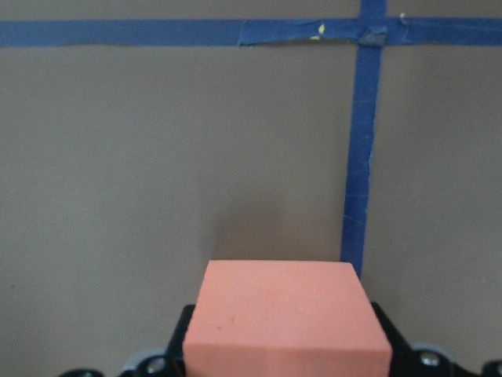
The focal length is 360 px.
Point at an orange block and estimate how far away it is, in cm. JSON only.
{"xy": [271, 318], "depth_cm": 11.2}
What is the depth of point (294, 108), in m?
0.145
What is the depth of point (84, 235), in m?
0.161
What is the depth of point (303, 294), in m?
0.126
